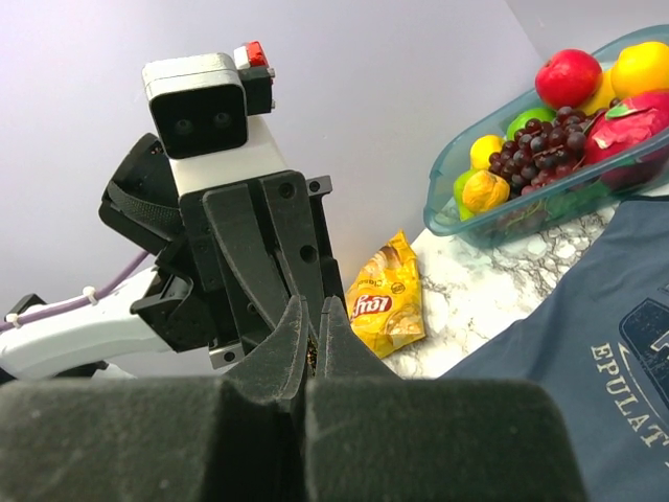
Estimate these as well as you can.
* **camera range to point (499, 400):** 3.2cm.
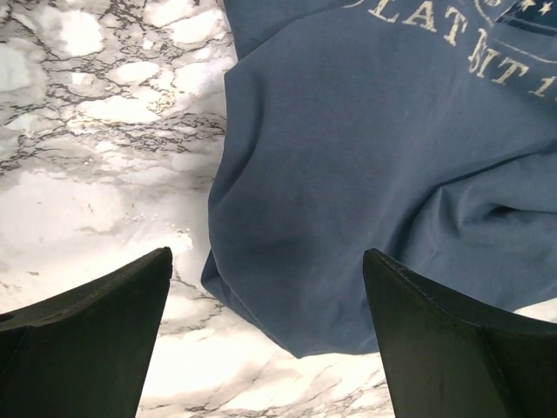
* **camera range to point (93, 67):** 17.9cm.
